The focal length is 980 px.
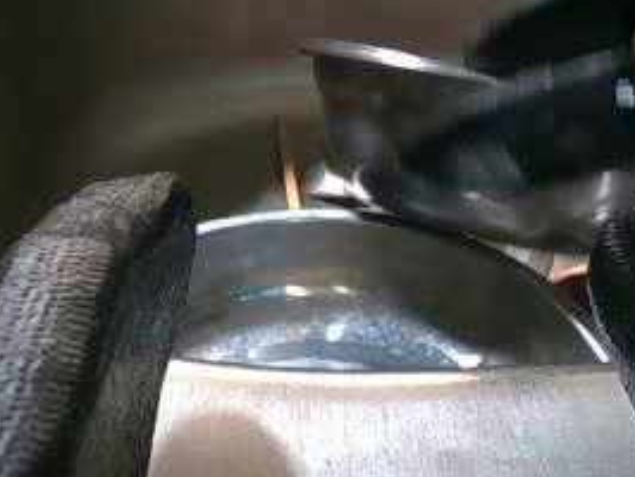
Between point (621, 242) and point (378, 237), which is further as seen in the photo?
point (378, 237)

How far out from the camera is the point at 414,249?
354 millimetres

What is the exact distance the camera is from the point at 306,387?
111mm

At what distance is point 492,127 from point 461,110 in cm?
1.1

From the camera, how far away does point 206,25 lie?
511mm

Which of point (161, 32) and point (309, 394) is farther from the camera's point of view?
point (161, 32)

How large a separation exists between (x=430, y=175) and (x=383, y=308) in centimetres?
10.8

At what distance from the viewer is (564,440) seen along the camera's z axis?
0.11 metres

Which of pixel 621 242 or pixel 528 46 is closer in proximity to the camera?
pixel 621 242

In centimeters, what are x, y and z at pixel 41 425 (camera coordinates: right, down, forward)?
(-1.8, 1.2, 6.5)

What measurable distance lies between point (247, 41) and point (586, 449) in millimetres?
450

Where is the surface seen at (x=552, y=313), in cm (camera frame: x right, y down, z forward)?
(7.8, 2.4, 32.3)

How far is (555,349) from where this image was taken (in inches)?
12.98

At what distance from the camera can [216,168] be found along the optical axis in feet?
1.64

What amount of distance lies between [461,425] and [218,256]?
24.8 cm

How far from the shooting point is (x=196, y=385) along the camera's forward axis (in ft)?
0.36

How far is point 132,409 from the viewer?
8.7 cm
